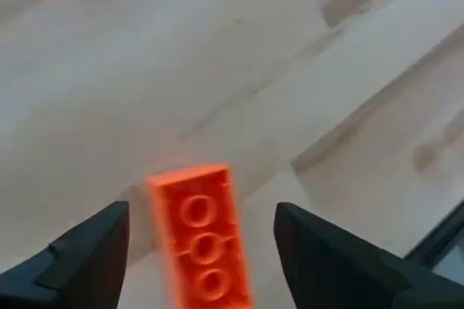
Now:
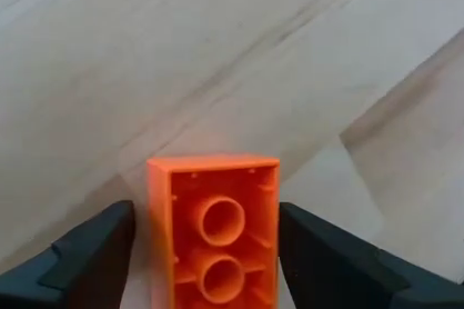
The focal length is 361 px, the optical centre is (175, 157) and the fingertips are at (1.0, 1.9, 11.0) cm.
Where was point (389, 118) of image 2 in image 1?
[329, 151]
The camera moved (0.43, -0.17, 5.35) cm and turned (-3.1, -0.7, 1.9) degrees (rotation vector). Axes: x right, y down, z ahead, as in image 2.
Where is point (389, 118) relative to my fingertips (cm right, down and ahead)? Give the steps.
In image 1: (329, 151)
Lens distortion: small
Without the rotation = (329, 151) rotated by (3.1, 0.7, -1.9) degrees = (334, 126)
Shift in x = 334 - 389 = -55 px
Pixels from centre = 334 - 175 = 159 px
Depth = (focal length × move right - pixels from centre × move ahead) / shift = (361 × 0.43 - 159 × 5.35) / (-55) = (155.23 - 850.65) / (-55) = -695.42 / (-55) = 12.6 cm
Right of the camera = (x - centre x) × depth / focal length = (389 - 175) × 12.6 / 361 = 7.5 cm
Down from the camera = (y - centre y) × depth / focal length = (118 - 157) × 12.6 / 361 = -1.4 cm
Offset = (right, down, depth) - fingertips = (7.5, -1.4, 12.6) - (1.0, 1.9, 11.0) = (6.5, -3.3, 1.6) cm
Between the fingers? no
